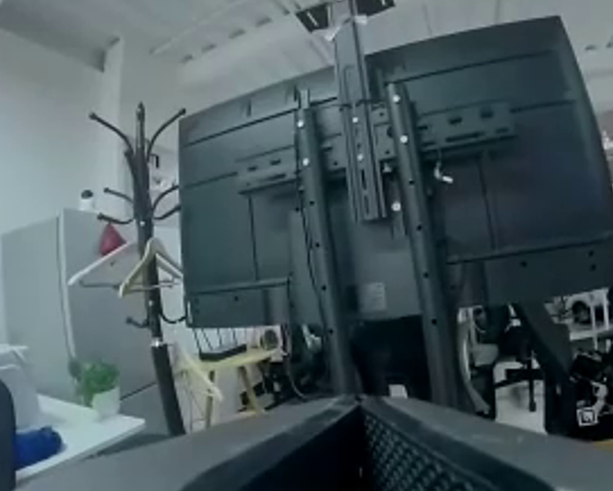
<question>Tell me if pixel <541, 191> is nearer to the camera than 1100 mm. Answer in JSON.</question>
<answer>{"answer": true}</answer>
<question>Depth comparison between pixel <173, 78> and pixel <433, 179>: which is farther? Answer in JSON.</question>
<answer>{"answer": "pixel <173, 78>"}</answer>
<question>depth from camera for pixel <299, 30>
Measure in mm. Answer in JSON.</question>
<answer>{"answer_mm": 2007}</answer>
<question>Pixel <173, 105> or pixel <444, 464>: which one is farther away from the camera? Answer in JSON.</question>
<answer>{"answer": "pixel <173, 105>"}</answer>
<question>How far off is pixel <338, 16> from whoever took this picture, in mm? Answer in JSON.</question>
<answer>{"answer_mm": 721}</answer>
<question>What distance separates pixel <541, 191> from pixel <173, 105>, in mm? Answer in JSON.</question>
<answer>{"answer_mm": 2478}</answer>
